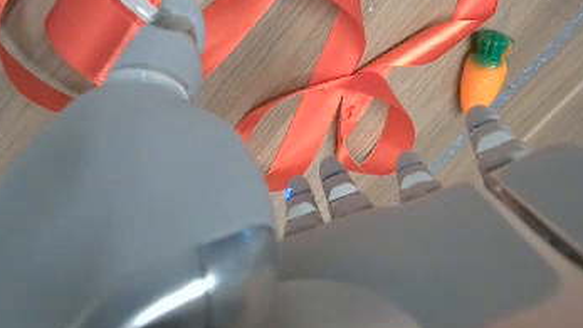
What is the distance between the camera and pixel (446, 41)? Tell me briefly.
Around 35.2 cm.
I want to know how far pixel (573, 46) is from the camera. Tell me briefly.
Around 44.7 cm.
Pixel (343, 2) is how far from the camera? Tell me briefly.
Its depth is about 28.5 cm.
